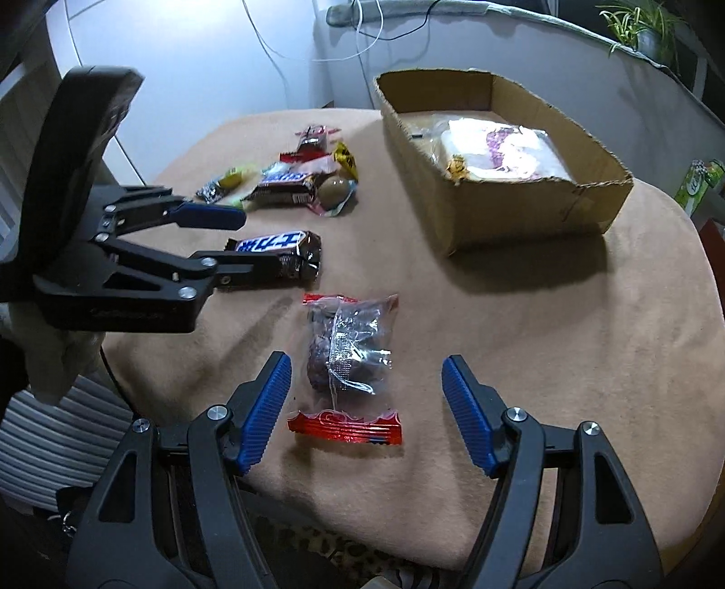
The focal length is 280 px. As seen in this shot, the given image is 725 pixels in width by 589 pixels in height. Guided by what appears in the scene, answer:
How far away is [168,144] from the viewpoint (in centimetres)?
36.2

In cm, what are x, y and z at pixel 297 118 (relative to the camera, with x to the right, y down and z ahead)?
(-10.2, -25.2, 35.8)

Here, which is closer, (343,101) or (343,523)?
(343,523)

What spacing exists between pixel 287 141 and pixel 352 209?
180 mm

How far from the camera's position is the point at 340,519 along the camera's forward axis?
0.100 meters

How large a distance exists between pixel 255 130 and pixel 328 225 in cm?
28.2

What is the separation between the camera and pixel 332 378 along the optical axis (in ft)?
0.395

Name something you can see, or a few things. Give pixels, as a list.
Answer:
- clear red-ended snack packet [347,363]

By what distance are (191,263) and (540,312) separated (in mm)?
193

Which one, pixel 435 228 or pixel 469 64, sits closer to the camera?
pixel 435 228

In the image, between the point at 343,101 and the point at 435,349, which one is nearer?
the point at 435,349

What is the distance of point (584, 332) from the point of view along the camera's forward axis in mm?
133

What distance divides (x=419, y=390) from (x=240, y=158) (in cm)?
33.9

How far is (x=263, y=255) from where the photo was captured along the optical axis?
0.151 m

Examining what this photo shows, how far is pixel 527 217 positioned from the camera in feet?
0.478

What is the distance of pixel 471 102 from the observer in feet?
0.982

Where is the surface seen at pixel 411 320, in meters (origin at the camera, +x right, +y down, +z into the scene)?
(0.027, 0.020, 0.158)

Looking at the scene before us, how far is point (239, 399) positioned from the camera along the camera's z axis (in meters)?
0.082
